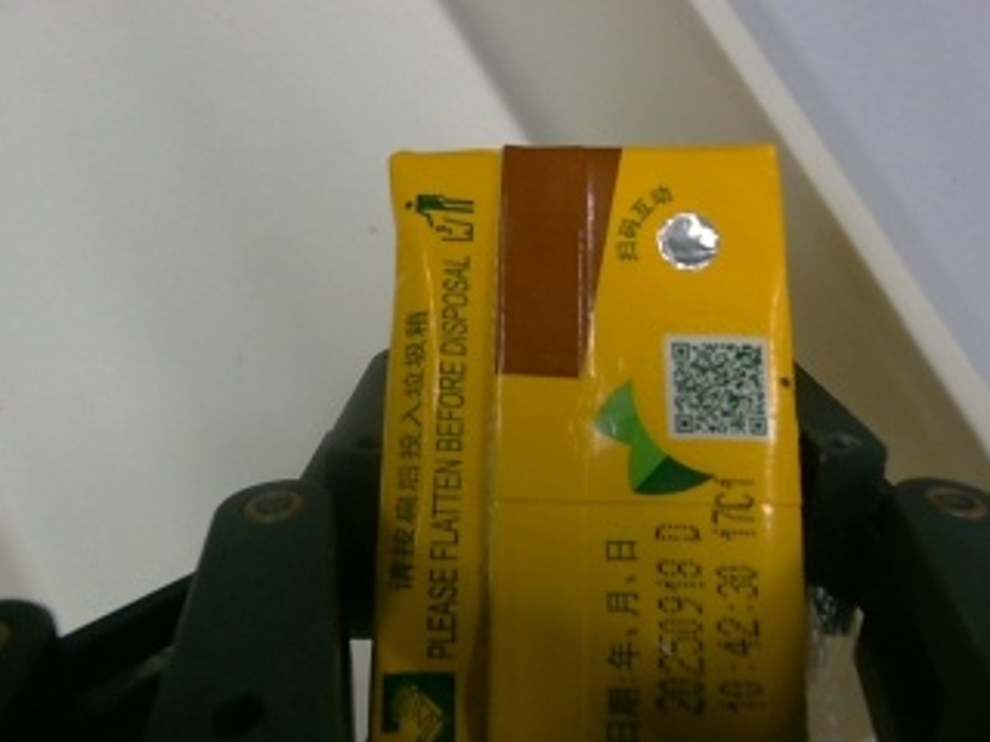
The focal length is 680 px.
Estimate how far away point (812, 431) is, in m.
0.079
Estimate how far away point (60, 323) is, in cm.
18.0
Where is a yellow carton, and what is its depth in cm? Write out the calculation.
Position in the image: (645, 524)
Edge pixels: (496, 445), (796, 445)
Size in pixels = 796 - 496 = 300 px
Real size: about 3.2 cm
Depth = focal length * real size / size in pixels = 680 * 3.2 / 300 = 7.3 cm
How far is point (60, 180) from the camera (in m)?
0.184
